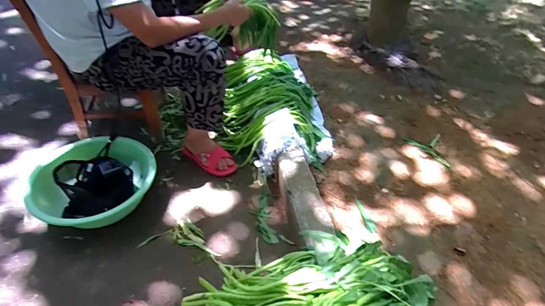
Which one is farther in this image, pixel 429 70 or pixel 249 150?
pixel 429 70

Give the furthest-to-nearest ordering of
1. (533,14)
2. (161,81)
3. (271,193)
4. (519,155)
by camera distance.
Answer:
(533,14) > (519,155) > (271,193) > (161,81)

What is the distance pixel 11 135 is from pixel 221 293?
1.087 meters

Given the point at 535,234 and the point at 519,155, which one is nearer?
the point at 535,234

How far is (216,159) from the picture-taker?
3.685 ft

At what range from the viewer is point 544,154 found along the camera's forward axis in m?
1.268

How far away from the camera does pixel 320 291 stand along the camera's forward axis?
608 mm

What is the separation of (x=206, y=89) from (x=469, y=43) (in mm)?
1719

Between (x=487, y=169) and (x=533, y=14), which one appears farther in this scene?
(x=533, y=14)

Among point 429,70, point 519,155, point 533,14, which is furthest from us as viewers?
point 533,14

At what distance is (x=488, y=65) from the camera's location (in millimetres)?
1714

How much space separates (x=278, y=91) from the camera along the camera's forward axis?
1218mm

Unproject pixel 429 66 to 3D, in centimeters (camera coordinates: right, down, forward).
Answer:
(79.8, -43.9, 160.6)

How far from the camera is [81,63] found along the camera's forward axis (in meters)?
0.943

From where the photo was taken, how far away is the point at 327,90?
1.491 meters

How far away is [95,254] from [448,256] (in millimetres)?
995

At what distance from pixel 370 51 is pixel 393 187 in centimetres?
86.0

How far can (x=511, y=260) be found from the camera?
909 millimetres

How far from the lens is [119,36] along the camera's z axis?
0.910 metres

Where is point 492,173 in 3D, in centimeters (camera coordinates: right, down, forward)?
(81.2, 7.4, 116.7)

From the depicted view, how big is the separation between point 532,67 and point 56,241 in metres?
2.309

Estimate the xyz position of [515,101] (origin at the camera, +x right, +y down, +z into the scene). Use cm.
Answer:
(116.8, -24.7, 152.0)

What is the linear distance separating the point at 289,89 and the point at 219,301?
82.4 centimetres
